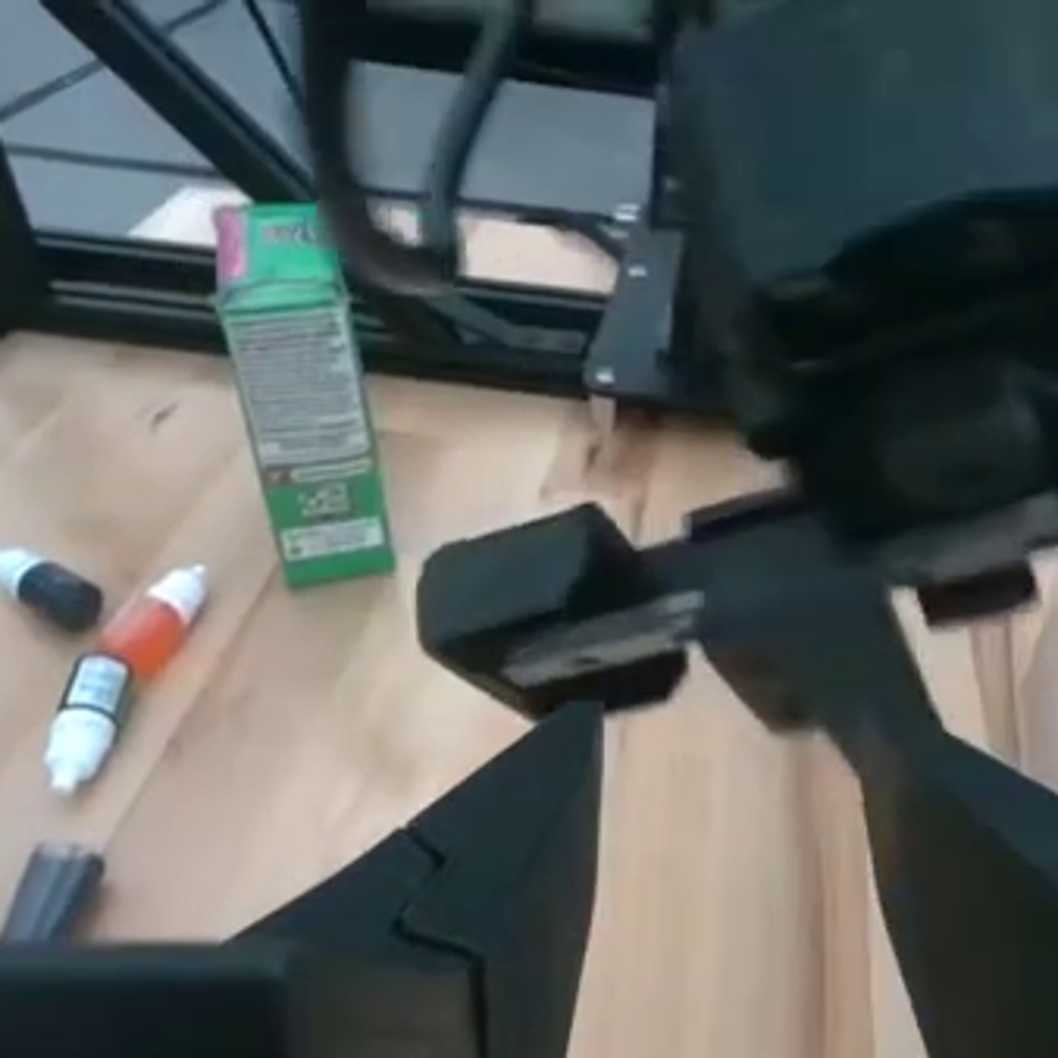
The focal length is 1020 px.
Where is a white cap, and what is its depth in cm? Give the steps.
Location: (79, 734)
Opposite edges: (54, 790), (93, 711)
Size in pixels = √((93 - 54)² + (790 - 711)²) = 88 px
Real size ≈ 2.6 cm
Distance = focal length × real size / size in pixels = 1020 × 2.6 / 88 = 30.1 cm
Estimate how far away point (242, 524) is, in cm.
41.6
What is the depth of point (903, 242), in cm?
12.0
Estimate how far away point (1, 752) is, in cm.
32.7
